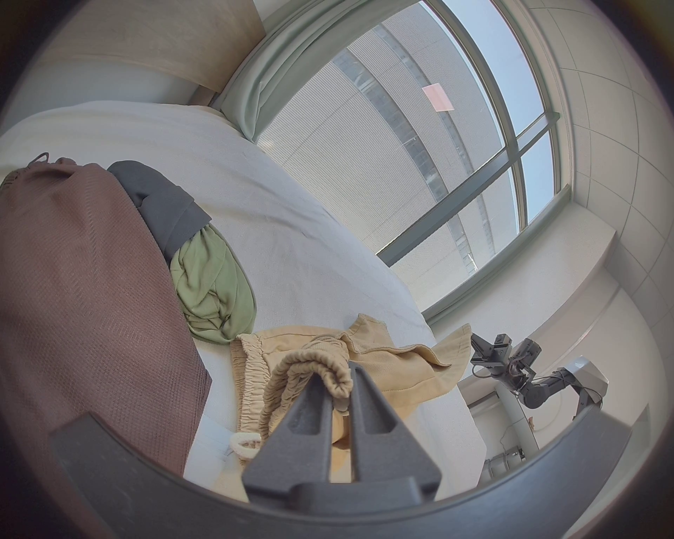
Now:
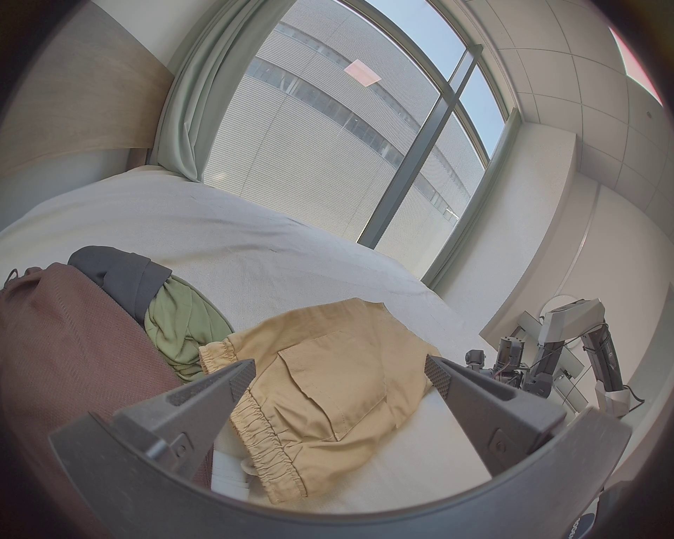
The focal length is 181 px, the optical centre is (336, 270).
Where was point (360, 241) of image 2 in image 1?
[380, 255]
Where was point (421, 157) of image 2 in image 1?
[465, 199]
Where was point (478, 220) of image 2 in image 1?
[494, 277]
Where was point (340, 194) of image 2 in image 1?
[377, 205]
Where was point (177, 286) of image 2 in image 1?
[213, 236]
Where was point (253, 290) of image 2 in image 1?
[279, 266]
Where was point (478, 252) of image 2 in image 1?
[483, 307]
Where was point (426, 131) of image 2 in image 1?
[479, 176]
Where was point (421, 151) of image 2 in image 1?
[467, 194]
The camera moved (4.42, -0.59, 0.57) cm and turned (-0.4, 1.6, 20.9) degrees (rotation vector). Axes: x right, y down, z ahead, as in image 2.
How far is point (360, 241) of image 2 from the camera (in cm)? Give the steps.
Same point in image 1: (380, 255)
Lens distortion: small
Corrected for the turn = (380, 255) rotated by (0.4, -1.6, -20.9) degrees = (366, 240)
Disparity in x = 366 - 360 = 6 px, too small to triangulate
Depth by eye: about 149.8 cm
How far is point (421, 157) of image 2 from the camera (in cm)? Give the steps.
Same point in image 1: (465, 199)
Lens distortion: too large to triangulate
Depth by eye: about 117.9 cm
